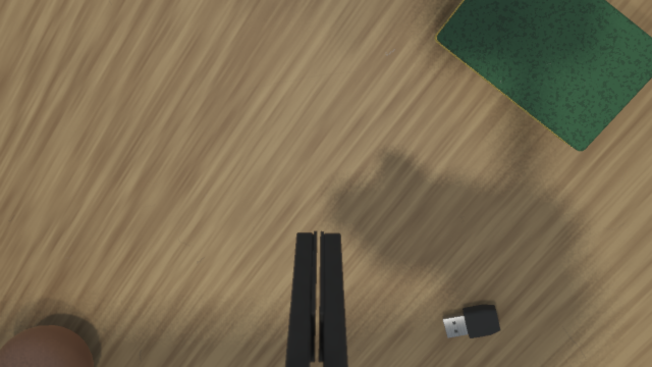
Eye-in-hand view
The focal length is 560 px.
Q: How far off is the sponge at pixel (554, 59) from whoever took this picture?
[A] 12.6 cm
[B] 17.9 cm
[C] 25.5 cm
A: [C] 25.5 cm
Q: distance camera the spot at (485, 326)
[A] 20.0 cm
[B] 31.4 cm
A: [B] 31.4 cm
Q: The plug at pixel (473, 322) is how far from the camera?
[A] 31.5 cm
[B] 61.9 cm
[C] 121.8 cm
[D] 16.0 cm
A: [A] 31.5 cm
Q: depth of the spot at (546, 129)
[A] 51.9 cm
[B] 9.4 cm
[C] 29.4 cm
[D] 16.6 cm
A: [C] 29.4 cm
Q: Figure out the depth difference between the spot at (55, 269) and the closer spot at (543, 17)
[A] 33.5 cm
[B] 10.4 cm
[C] 18.7 cm
[D] 60.1 cm
A: [B] 10.4 cm
Q: Camera distance of the spot at (550, 195)?
[A] 49.2 cm
[B] 30.1 cm
[C] 18.5 cm
A: [B] 30.1 cm
Q: how far apart the sponge at pixel (554, 59) and the plug at pixel (473, 322)
[A] 6.5 cm
[B] 22.4 cm
[C] 14.8 cm
[D] 9.8 cm
A: [C] 14.8 cm
